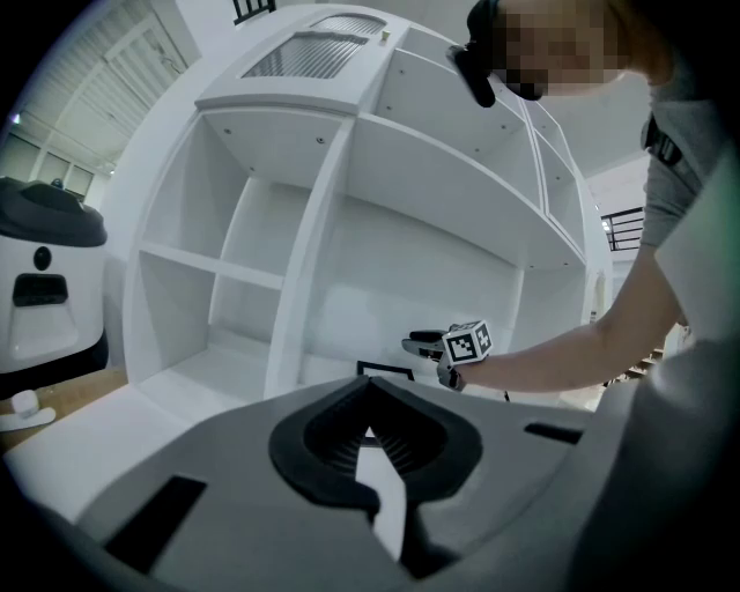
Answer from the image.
depth of the spot at pixel [227, 258]
In cm, please. Round it.
Answer: Approximately 38 cm.
depth of the spot at pixel [327, 296]
In cm, please. Round it.
Answer: Approximately 45 cm.
depth of the spot at pixel [253, 396]
In cm, please. Round it.
Answer: Approximately 39 cm.
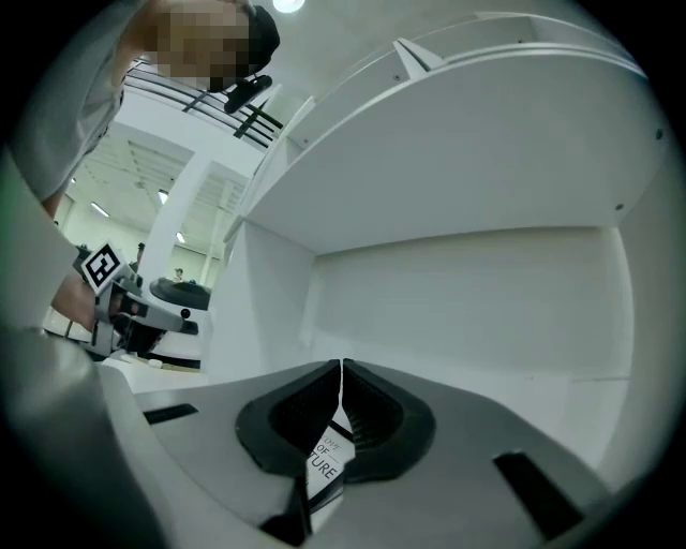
depth of the spot at pixel [345, 251]
In cm, please. Round it.
Answer: Approximately 46 cm.
depth of the spot at pixel [349, 243]
In cm, please. Round it.
Answer: Approximately 39 cm.
depth of the spot at pixel [475, 328]
In cm, please. Round it.
Answer: Approximately 21 cm.
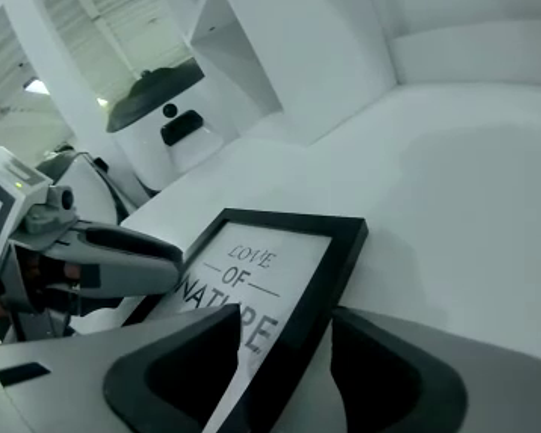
depth of the spot at pixel [234, 293]
In cm, please. Round it.
Answer: Approximately 15 cm.
depth of the spot at pixel [106, 335]
In cm, please. Round it.
Answer: Approximately 7 cm.
depth of the spot at pixel [396, 49]
In cm, please. Round it.
Answer: Approximately 28 cm.
